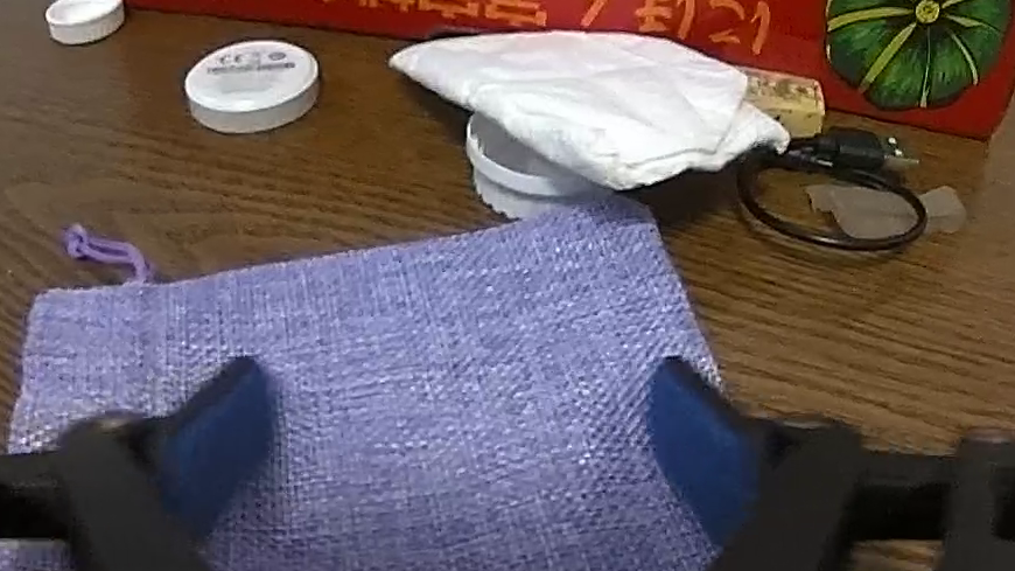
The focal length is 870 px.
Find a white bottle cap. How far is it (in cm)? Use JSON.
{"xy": [83, 18], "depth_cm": 28.8}
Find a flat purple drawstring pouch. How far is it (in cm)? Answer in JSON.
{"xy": [365, 340], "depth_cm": 16.9}
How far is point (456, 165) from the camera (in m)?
0.230
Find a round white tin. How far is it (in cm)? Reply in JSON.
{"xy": [250, 88], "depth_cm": 24.5}
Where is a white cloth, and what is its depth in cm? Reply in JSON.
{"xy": [597, 92], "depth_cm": 20.1}
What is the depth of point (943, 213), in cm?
21.2
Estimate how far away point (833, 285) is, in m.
0.192
